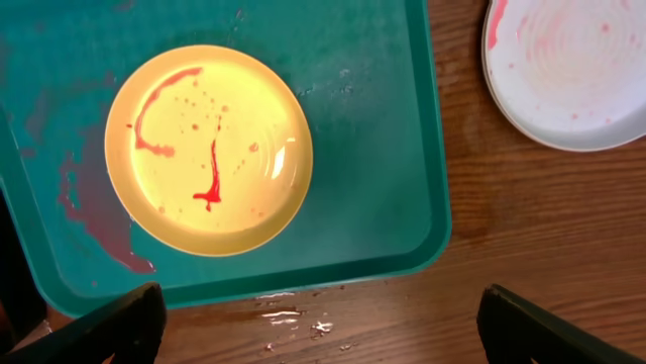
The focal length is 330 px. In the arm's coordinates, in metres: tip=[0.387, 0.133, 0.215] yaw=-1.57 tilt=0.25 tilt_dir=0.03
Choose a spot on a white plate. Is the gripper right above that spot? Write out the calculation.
White plate: at (566, 70)
Spot straight below the gripper: (323, 176)
Gap right in the picture ≈ 0.210 m
Gap up in the picture ≈ 0.095 m
Picture right, in the arm's axes = (cos(yaw), sin(yaw)) = (cos(-1.57), sin(-1.57)) = (0.001, -1.000)
Picture up, in the arm's axes = (-sin(yaw), cos(yaw)) = (1.000, 0.001)
Move = gap right * picture right + gap up * picture up = 0.210 * (0.001, -1.000) + 0.095 * (1.000, 0.001) = (0.095, -0.210) m
Target = tip + move = (0.387, 0.133) + (0.095, -0.210) = (0.482, -0.077) m
Length of the move = sqrt(0.095^2 + (-0.210)^2) = 0.230 m
Lined up (within 0.02 m)? 0.230 >= 0.02, so no
